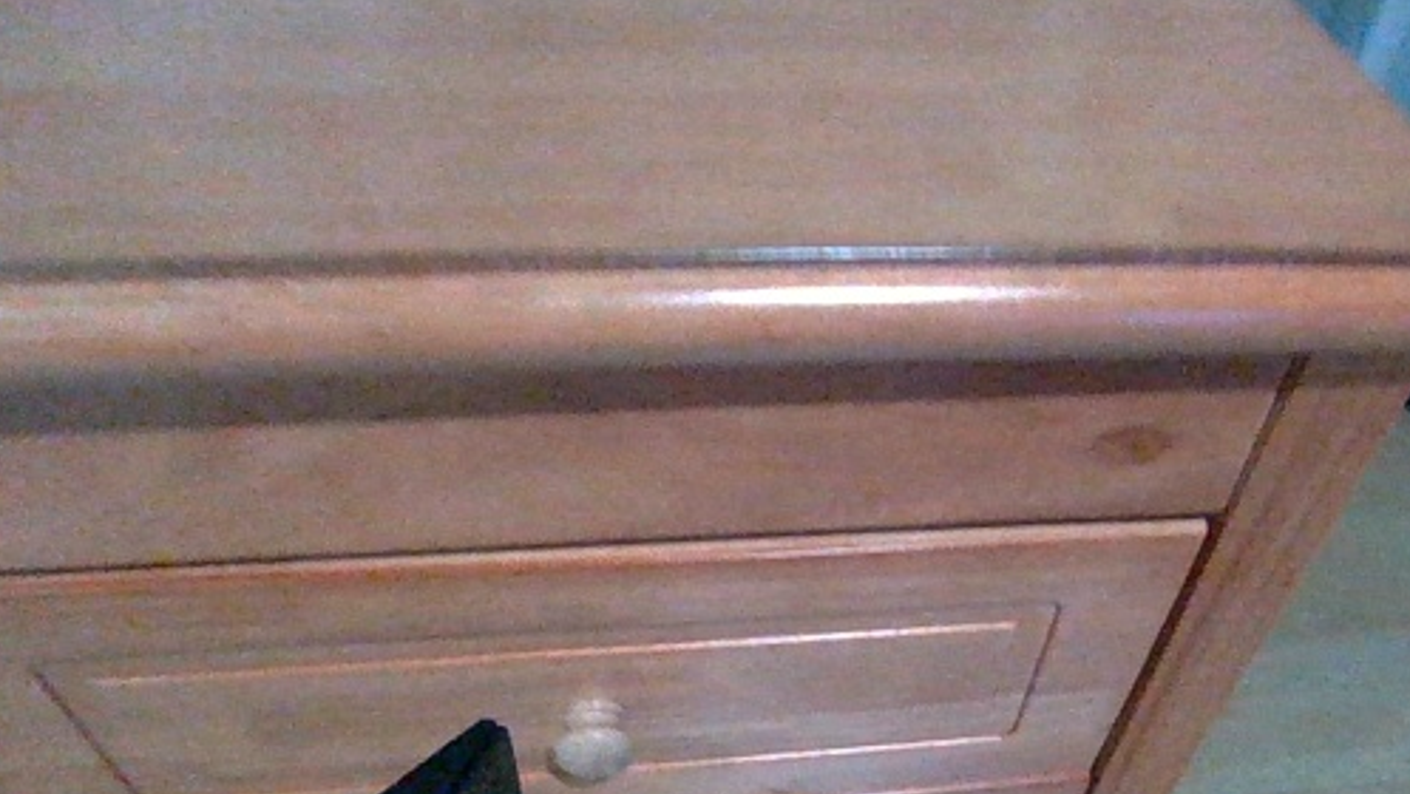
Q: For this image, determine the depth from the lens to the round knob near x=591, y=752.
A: 35.4 cm
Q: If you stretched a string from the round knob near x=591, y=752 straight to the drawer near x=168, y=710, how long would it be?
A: 11.9 cm
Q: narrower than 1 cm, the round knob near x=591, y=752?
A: no
